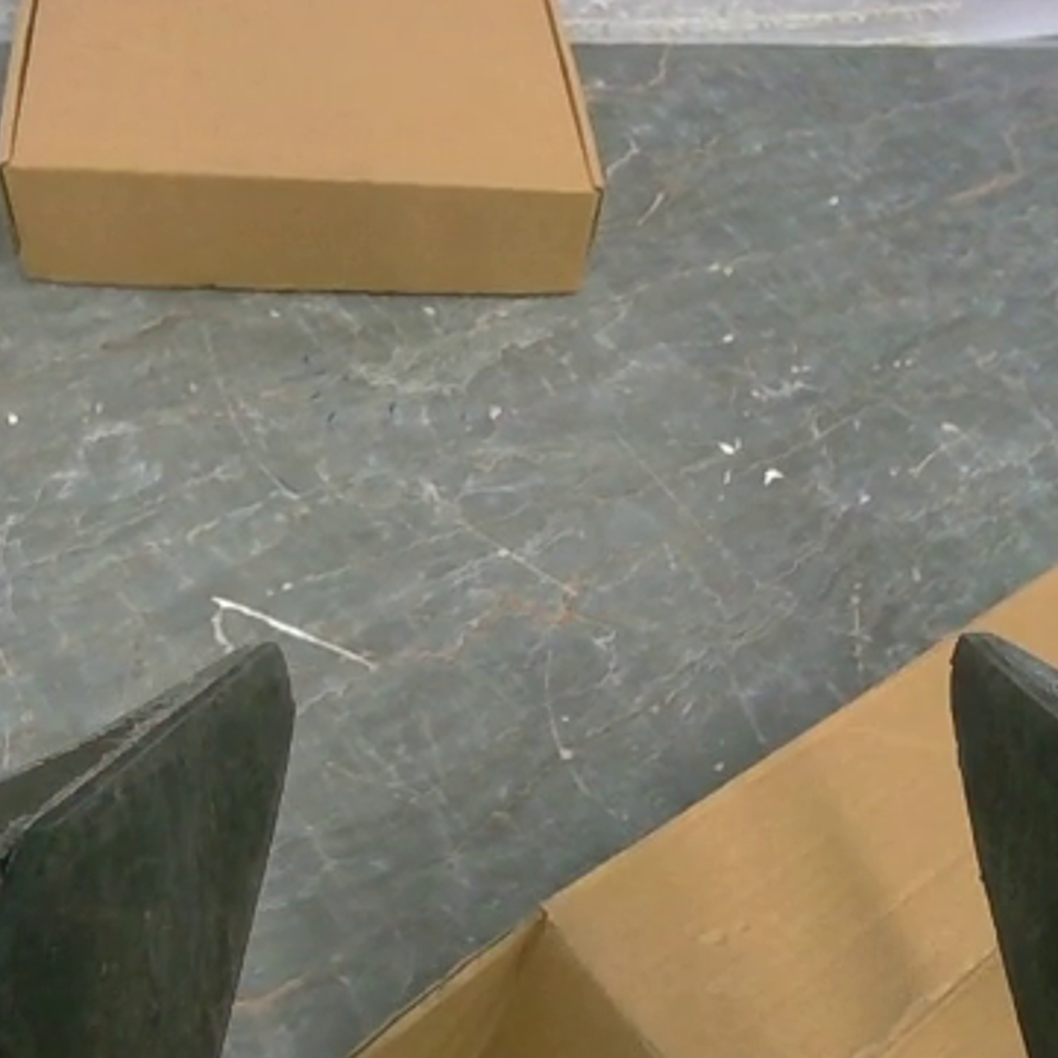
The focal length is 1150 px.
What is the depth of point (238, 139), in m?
0.506
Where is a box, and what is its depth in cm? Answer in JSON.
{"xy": [232, 115], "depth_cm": 51.4}
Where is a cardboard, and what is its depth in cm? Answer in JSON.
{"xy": [754, 1024], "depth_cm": 21.4}
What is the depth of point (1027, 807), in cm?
12.2
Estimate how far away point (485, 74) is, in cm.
57.4
